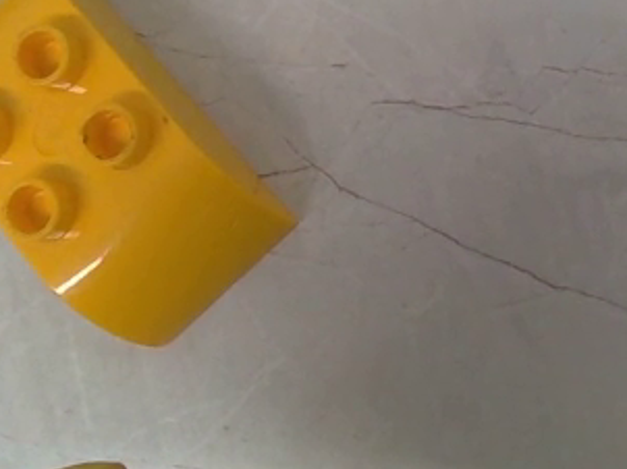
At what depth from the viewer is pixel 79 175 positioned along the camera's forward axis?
0.415 ft

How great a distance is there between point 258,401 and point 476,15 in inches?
2.90

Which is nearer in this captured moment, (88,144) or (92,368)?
(88,144)

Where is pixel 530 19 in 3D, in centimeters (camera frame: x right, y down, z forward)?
(3.5, -3.5, 12.8)

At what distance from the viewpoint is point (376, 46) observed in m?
0.135

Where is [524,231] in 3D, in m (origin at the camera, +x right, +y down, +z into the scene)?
(0.034, 0.000, 0.128)

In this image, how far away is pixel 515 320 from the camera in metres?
0.129

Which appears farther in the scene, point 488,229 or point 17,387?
point 17,387

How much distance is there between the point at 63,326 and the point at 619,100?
10.2 cm

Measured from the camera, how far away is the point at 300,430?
0.139 metres

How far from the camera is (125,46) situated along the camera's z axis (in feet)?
0.435

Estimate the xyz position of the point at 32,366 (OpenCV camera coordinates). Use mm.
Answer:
(-49, 23, 152)

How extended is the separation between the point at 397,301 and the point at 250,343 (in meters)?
0.026

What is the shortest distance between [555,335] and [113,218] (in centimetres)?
7.0

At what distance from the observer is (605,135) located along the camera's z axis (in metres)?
0.125

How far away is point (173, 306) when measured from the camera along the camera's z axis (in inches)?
5.30

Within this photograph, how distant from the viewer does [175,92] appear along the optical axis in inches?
5.37

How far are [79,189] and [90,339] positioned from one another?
0.110ft

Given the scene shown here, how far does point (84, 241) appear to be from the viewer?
0.127m

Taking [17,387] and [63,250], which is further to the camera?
[17,387]
